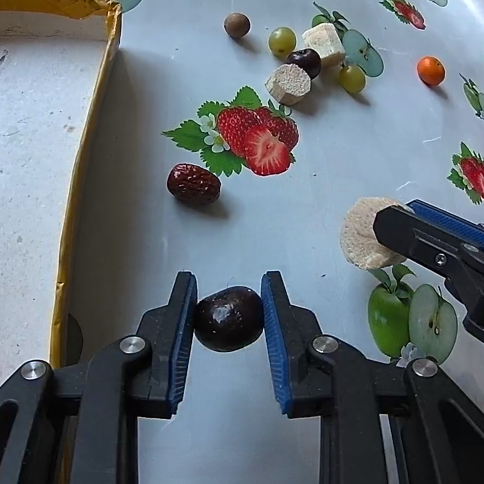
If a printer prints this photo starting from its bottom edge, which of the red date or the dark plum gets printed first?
The dark plum.

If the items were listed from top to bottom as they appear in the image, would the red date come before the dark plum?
Yes.

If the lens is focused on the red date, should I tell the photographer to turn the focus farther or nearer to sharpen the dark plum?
Nearer.

